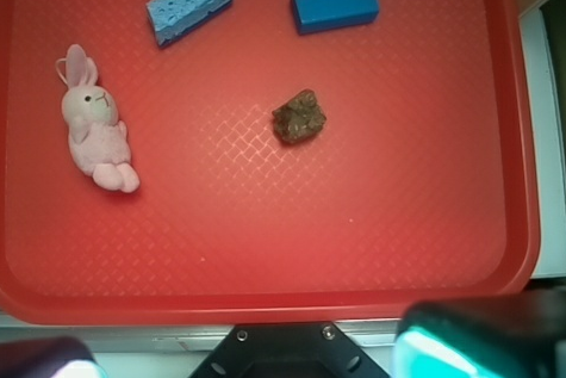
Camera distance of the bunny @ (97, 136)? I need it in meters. ~0.26m
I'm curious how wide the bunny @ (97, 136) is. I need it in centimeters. ~4cm
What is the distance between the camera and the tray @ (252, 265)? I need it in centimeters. ~29cm
